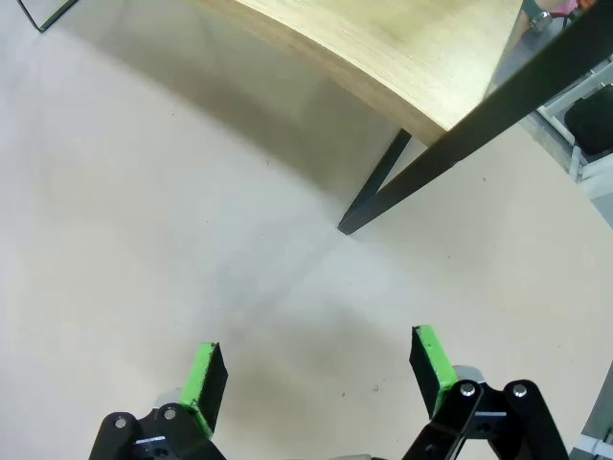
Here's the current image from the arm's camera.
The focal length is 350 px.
Could you work out the distance between the spot at pixel (360,281) and the spot at pixel (188,79), in inches? -> 8.6 in.
Guess how far the spot at pixel (538,367) is from the lens. Give it in inches. -> 9.0 in.
Please tell me the depth of the spot at pixel (306,223) as seen from the camera. Give it in inches. -> 9.7 in.
